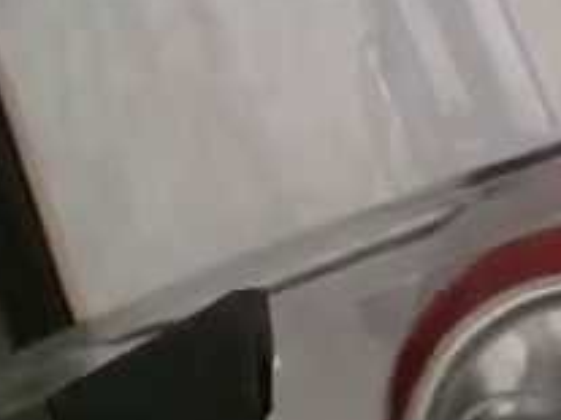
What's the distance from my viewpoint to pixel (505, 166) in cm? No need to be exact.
25
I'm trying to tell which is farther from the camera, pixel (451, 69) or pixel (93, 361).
pixel (93, 361)
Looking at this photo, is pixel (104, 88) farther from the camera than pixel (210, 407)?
Yep
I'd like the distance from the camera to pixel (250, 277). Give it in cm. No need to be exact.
28
